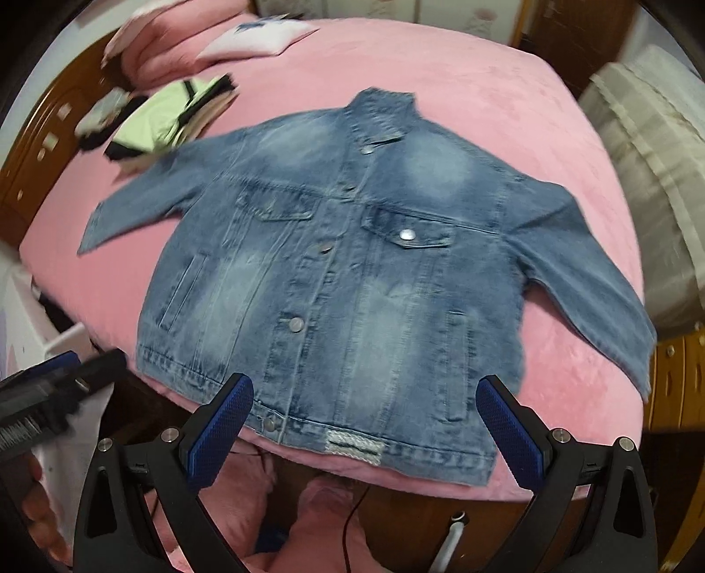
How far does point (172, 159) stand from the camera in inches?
22.17

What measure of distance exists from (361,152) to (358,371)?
1.461ft

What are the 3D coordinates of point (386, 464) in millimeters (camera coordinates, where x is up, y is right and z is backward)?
(-236, 44, -336)

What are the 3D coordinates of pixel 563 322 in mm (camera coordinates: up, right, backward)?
(-42, 389, -395)

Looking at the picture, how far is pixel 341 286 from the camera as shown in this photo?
42.8cm

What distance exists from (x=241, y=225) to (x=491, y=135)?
0.648 meters

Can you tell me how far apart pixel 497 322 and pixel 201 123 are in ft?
3.153

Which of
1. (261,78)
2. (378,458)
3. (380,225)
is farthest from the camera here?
(261,78)

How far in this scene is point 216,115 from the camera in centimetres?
65.3

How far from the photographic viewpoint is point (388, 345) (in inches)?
15.52

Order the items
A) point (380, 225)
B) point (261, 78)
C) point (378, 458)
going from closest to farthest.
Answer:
point (378, 458) < point (380, 225) < point (261, 78)

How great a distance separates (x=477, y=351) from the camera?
380 mm

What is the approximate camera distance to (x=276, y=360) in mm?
389

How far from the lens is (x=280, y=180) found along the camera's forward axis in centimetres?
50.4

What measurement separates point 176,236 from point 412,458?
0.603 m

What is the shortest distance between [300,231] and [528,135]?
0.707 meters

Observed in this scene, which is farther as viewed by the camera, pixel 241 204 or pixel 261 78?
pixel 261 78

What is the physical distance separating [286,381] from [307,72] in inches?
38.96

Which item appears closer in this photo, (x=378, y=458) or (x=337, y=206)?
(x=378, y=458)

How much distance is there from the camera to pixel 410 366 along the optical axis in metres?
0.381

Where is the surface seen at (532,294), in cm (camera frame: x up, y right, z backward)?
(0.9, 32.1, -41.7)

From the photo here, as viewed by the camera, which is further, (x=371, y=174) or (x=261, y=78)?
(x=261, y=78)

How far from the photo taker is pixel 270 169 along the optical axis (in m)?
0.515
